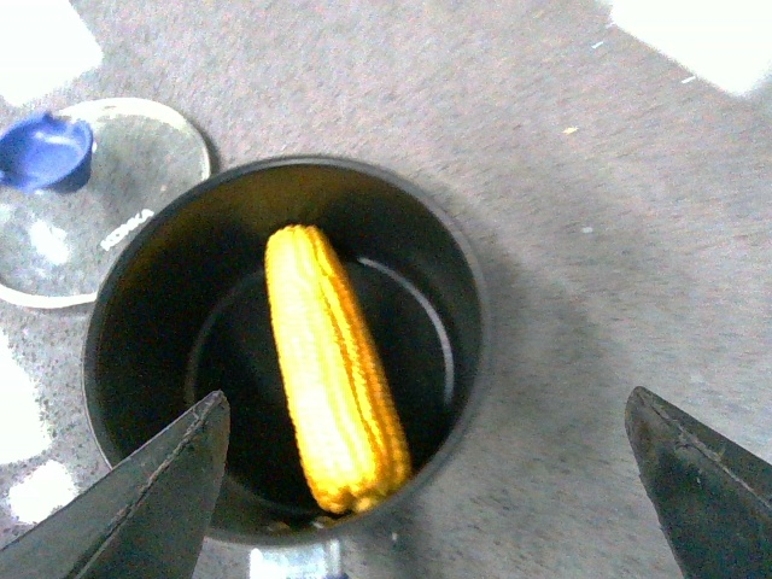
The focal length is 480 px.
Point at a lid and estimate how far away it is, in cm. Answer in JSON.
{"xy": [65, 228], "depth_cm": 32.5}
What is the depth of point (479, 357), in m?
0.197
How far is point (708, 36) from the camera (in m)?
0.369
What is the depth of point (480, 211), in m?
0.329
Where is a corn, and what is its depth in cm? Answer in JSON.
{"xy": [350, 434], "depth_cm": 20.6}
